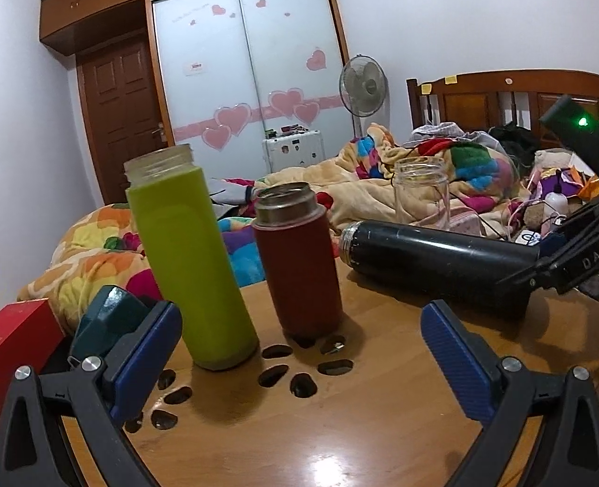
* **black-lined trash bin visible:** No
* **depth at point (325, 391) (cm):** 19.0
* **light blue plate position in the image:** Light blue plate not visible
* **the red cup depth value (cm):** 21.7
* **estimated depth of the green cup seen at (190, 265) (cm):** 19.2
